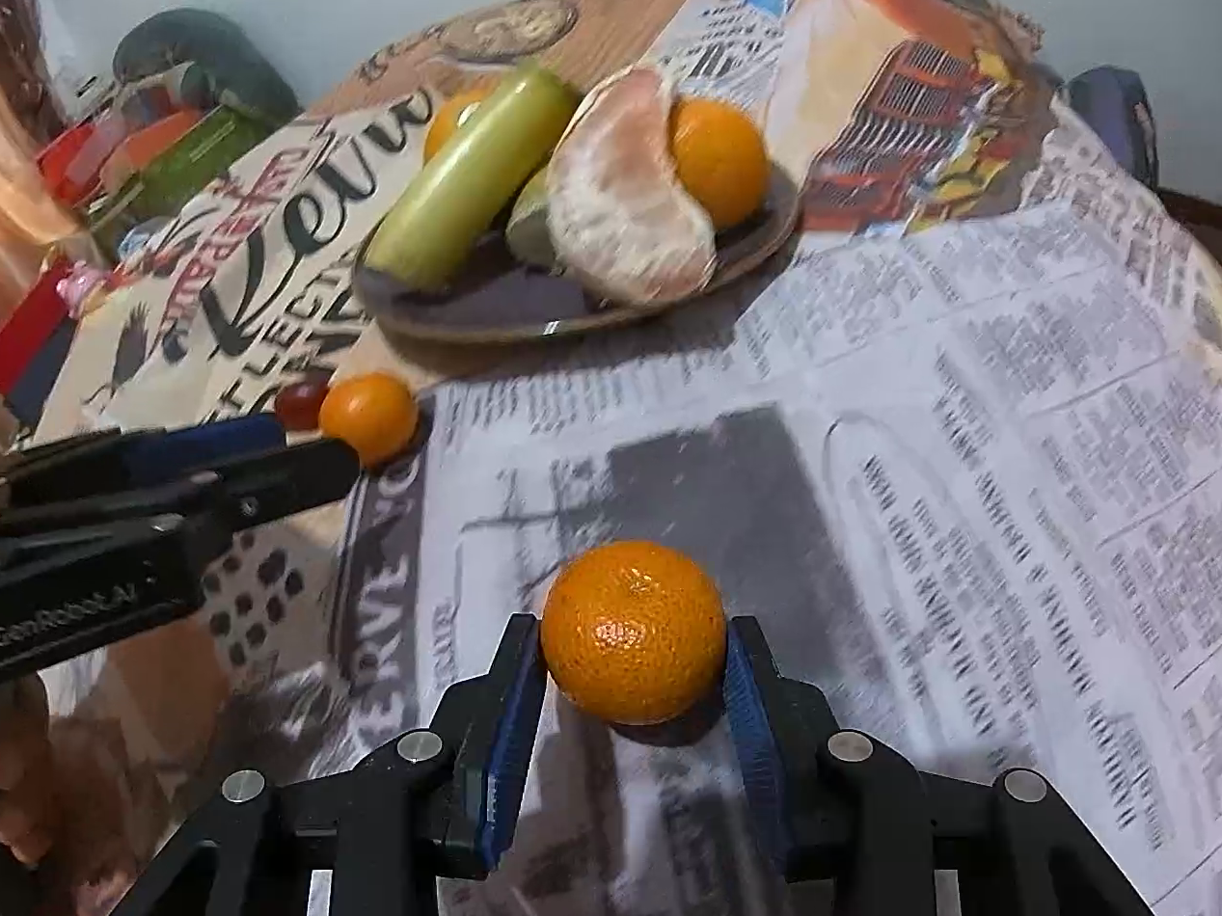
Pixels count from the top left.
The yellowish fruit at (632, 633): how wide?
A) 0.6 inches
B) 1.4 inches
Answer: B
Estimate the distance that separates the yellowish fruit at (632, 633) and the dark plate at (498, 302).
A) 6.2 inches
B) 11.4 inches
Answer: A
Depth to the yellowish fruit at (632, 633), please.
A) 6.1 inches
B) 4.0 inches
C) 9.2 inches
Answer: B
